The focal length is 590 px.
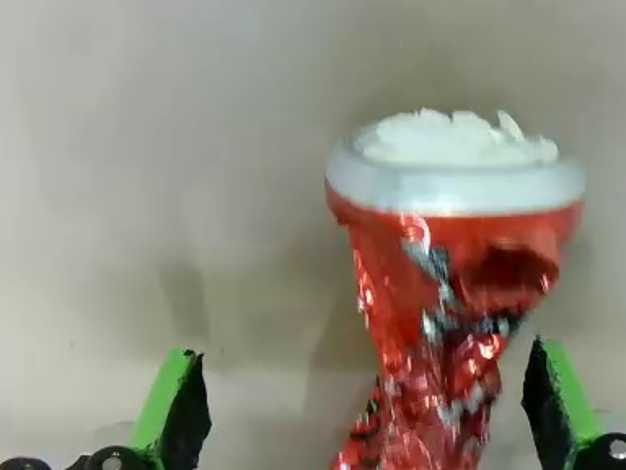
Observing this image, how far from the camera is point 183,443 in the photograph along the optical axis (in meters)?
0.12

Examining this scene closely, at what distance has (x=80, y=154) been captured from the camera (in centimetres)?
14.1

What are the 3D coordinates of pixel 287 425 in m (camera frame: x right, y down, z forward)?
(-0.008, 0.060, 0.182)

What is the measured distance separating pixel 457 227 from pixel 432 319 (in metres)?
0.02

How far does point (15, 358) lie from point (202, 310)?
0.231 ft

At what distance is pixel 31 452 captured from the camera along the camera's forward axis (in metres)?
0.20

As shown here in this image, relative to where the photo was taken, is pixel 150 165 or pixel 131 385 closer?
pixel 150 165

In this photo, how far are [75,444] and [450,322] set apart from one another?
15.1 cm

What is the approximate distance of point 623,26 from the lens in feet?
0.40

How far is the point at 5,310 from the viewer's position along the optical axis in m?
0.17

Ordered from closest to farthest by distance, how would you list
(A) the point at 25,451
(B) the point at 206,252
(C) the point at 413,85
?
1. (C) the point at 413,85
2. (B) the point at 206,252
3. (A) the point at 25,451

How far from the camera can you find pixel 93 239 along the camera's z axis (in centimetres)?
15.2

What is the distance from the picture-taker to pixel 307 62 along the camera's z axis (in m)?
0.13

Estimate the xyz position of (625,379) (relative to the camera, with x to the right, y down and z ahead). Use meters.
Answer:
(0.102, 0.049, 0.173)

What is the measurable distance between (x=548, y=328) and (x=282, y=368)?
79 mm

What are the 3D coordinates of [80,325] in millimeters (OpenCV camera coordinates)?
(-69, 27, 166)

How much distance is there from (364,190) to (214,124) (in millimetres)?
50

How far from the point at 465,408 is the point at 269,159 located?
7.3cm

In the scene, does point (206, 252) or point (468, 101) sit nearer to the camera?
point (468, 101)

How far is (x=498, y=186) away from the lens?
97mm

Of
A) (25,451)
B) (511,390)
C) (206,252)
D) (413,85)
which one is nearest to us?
(413,85)

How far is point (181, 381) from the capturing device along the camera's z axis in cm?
12.3

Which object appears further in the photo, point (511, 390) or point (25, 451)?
point (25, 451)
